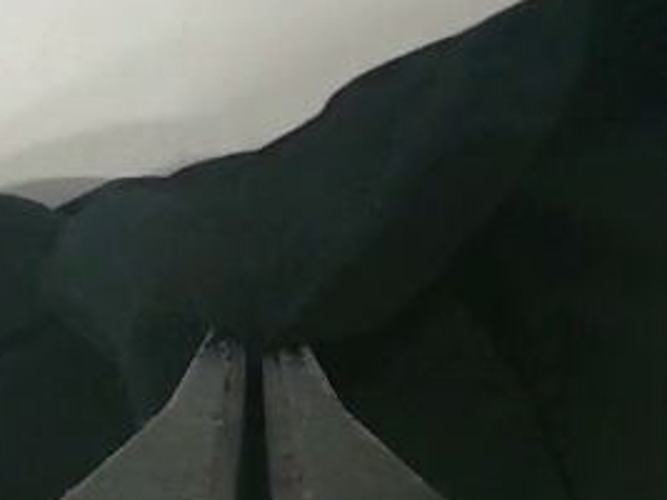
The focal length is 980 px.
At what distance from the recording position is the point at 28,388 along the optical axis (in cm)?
42.4

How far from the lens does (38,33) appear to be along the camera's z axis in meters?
0.425

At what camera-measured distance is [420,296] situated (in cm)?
33.5

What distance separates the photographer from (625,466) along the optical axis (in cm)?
30.7

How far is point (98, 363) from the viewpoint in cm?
40.5

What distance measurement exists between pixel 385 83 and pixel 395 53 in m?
0.015

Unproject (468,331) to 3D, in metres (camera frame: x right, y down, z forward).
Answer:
(0.045, 0.027, 0.332)

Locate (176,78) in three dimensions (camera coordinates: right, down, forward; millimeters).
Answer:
(-64, -69, 387)

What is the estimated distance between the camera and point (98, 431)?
40.6 centimetres

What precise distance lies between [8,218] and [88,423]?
0.098 meters

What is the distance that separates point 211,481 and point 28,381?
361mm

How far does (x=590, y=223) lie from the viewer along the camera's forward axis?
308 mm

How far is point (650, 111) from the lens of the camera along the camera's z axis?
299 millimetres

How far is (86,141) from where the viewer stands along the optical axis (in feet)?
1.348

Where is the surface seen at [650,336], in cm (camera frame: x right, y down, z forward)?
(9.6, 2.6, 30.3)
